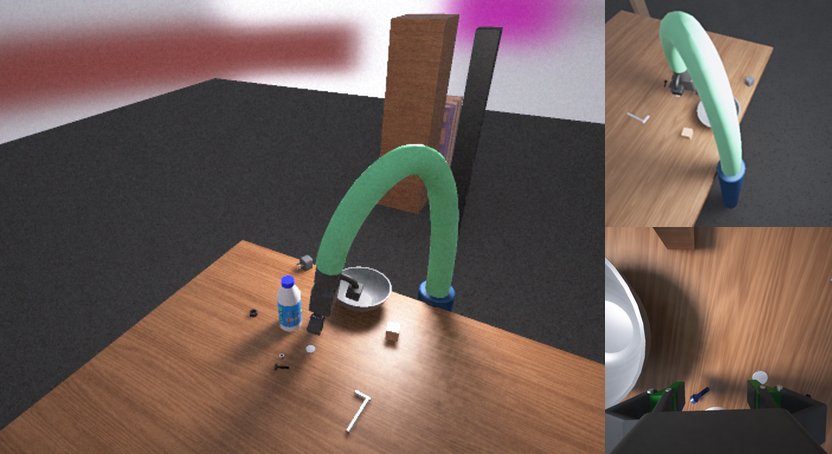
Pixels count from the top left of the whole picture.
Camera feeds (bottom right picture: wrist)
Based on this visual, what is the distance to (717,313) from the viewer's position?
12.8 centimetres

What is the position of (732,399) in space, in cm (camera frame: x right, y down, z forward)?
(2.0, 8.5, 15.2)

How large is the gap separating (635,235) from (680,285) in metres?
0.07

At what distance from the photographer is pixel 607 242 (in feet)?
0.36

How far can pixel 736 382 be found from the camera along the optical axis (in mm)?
147

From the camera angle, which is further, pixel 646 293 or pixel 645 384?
pixel 645 384

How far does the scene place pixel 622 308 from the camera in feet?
0.39

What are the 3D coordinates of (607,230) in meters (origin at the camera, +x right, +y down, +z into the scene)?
(-0.115, -0.114, 0.109)

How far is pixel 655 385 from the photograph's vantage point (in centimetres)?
14.4

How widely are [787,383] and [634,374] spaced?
0.631 ft

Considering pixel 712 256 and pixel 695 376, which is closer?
pixel 712 256

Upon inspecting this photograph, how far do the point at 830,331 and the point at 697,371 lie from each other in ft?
0.60

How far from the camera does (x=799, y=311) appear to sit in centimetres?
13.1

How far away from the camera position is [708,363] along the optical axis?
141 mm

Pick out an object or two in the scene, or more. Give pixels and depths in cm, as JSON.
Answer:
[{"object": "bolt", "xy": [695, 397], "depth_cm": 14.1}, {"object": "coin", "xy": [760, 376], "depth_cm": 14.4}]

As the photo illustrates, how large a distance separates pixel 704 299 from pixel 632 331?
0.09 m

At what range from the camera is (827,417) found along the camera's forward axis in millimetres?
164
